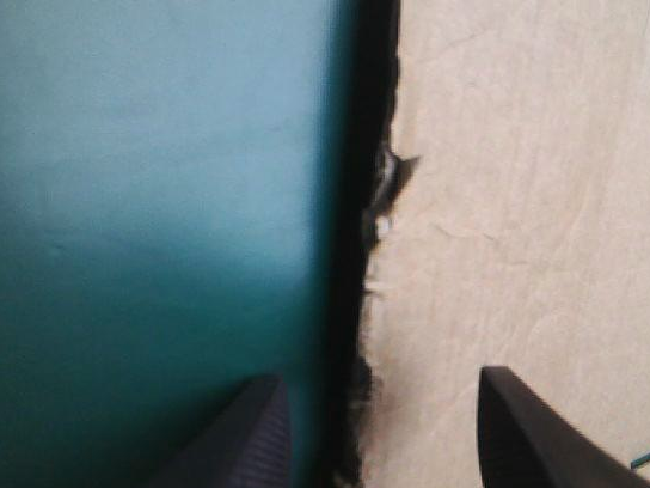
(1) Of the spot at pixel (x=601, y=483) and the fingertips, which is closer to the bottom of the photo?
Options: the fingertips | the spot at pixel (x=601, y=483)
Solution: the spot at pixel (x=601, y=483)
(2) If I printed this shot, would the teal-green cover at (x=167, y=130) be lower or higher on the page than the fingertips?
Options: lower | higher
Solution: higher
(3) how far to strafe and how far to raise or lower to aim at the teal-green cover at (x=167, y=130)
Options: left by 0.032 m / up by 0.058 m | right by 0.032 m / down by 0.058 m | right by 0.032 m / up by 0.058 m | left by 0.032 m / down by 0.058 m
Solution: left by 0.032 m / up by 0.058 m
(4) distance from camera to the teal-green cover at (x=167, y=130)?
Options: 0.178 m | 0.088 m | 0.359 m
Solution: 0.088 m
